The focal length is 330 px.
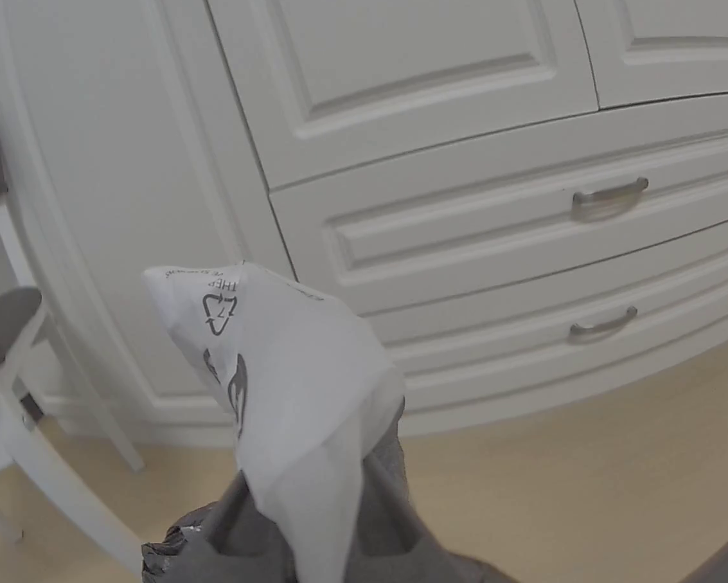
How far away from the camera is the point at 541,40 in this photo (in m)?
0.283

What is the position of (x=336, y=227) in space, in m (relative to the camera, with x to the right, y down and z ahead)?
(-0.030, -0.073, 0.377)

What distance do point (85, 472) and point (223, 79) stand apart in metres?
0.844

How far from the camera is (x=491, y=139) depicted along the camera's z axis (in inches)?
13.01

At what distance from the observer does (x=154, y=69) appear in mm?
285

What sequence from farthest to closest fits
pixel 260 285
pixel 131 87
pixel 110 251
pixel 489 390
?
pixel 489 390 → pixel 110 251 → pixel 131 87 → pixel 260 285

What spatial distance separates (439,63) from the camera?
0.979 feet

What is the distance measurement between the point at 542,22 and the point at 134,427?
950mm

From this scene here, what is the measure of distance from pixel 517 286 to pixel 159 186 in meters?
0.468

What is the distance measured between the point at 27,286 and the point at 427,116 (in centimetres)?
60.7

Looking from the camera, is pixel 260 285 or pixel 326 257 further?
pixel 326 257

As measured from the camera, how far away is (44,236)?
1.252 feet

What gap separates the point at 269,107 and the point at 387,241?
201 mm

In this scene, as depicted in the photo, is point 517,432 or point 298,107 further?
point 517,432

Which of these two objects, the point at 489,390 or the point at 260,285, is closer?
the point at 260,285

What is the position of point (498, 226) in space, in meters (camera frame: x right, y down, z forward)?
(0.157, -0.072, 0.375)

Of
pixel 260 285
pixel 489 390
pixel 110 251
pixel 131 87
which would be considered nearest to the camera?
pixel 260 285

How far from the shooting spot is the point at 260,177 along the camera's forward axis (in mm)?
350

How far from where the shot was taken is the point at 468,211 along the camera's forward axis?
368 millimetres

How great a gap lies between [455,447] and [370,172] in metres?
0.439

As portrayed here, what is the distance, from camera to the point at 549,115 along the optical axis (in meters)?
0.320

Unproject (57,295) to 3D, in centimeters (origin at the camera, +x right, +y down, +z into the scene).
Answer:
(-53.1, 2.3, 43.4)

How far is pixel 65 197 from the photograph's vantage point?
1.159ft
